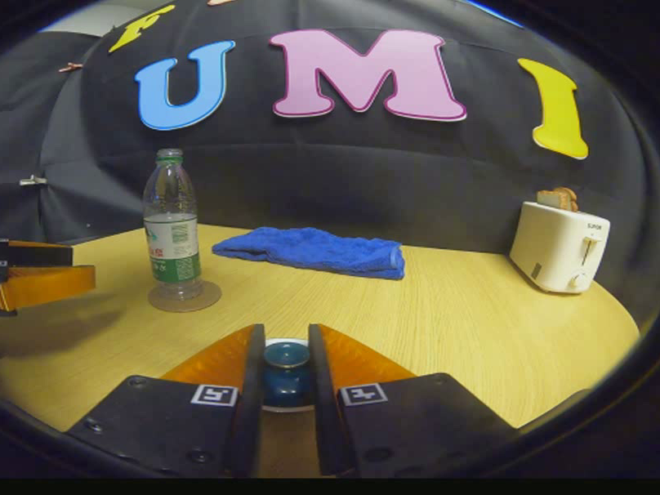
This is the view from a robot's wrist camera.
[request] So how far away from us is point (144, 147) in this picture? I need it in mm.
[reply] 620 millimeters.
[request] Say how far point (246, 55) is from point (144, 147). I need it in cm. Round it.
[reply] 47 centimeters.
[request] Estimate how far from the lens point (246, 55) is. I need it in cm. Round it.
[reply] 46 centimeters.
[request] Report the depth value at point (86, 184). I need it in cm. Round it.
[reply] 60 centimeters.
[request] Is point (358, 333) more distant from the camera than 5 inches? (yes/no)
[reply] Yes.
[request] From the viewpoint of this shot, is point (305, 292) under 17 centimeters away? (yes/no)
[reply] No.
